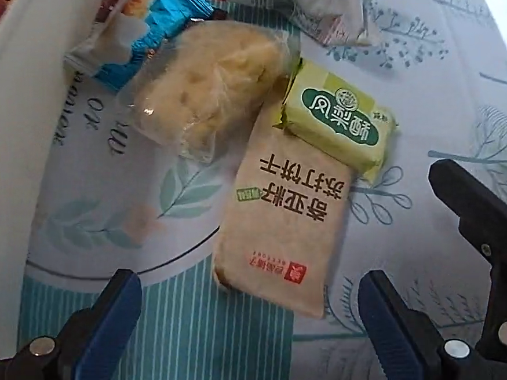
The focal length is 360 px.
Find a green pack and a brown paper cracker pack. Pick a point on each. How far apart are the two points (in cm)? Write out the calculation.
Green pack: at (329, 113), depth ≈ 16.9 cm
Brown paper cracker pack: at (288, 200), depth ≈ 17.0 cm
Gap in the image plane ≈ 4.7 cm
Depth gap = 17.0 - 16.9 = 0.1 cm
Straight-line distance = sqrt(gap in the image plane^2 + depth gap^2) = sqrt(4.7^2 + 0.1^2) = 4.7 cm
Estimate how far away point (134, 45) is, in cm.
16.9
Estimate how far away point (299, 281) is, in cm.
16.1
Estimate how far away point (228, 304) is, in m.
0.17
